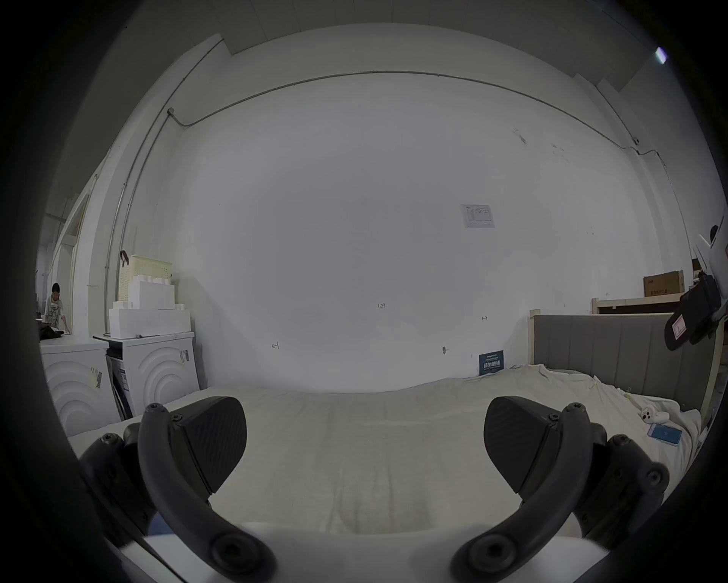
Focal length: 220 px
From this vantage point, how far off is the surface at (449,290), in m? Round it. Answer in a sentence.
Looking through the camera, the surface at (449,290) is about 1.17 m away.
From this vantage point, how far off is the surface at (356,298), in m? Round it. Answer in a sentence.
Looking through the camera, the surface at (356,298) is about 1.20 m away.
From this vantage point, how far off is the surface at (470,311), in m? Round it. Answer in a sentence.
Looking through the camera, the surface at (470,311) is about 1.16 m away.
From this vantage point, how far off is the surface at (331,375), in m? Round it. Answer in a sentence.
Looking through the camera, the surface at (331,375) is about 1.16 m away.
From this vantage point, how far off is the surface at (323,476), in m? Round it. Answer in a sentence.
Looking through the camera, the surface at (323,476) is about 0.42 m away.
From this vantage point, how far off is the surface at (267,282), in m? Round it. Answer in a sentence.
Looking through the camera, the surface at (267,282) is about 1.23 m away.
